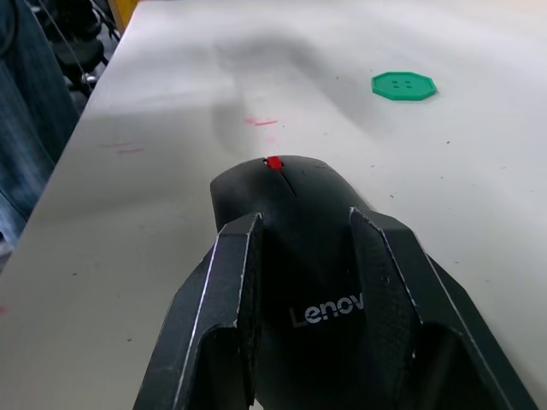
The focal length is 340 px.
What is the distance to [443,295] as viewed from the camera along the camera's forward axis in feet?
0.20

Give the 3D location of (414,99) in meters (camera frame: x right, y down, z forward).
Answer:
(0.092, -0.067, 0.218)

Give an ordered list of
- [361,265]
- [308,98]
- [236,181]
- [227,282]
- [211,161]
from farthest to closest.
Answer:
[308,98] > [211,161] > [236,181] > [361,265] > [227,282]

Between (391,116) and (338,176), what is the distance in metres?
0.09

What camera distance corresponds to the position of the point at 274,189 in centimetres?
12.1

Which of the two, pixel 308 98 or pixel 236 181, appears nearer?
pixel 236 181

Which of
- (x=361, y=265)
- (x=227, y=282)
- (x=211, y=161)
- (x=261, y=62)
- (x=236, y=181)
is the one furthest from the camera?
(x=261, y=62)

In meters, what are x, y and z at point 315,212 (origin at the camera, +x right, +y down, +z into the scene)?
(0.013, 0.003, 0.101)

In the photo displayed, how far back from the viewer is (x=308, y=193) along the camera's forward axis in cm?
11.5

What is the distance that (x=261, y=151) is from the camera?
0.604 ft

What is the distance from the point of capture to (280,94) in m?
0.24

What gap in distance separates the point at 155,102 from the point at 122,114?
0.03 metres

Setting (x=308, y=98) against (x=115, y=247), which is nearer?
(x=115, y=247)

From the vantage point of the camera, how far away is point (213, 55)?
0.30 meters

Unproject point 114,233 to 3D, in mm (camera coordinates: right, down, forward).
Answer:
(-68, 13, 144)

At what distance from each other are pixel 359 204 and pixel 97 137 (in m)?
0.17

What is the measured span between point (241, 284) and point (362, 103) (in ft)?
0.60

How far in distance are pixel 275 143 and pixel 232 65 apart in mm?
128

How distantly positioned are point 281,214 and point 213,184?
0.176 ft

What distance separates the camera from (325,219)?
10.2 centimetres

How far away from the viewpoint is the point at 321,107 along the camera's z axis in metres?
0.22

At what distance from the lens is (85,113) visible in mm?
236

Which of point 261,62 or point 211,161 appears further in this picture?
point 261,62
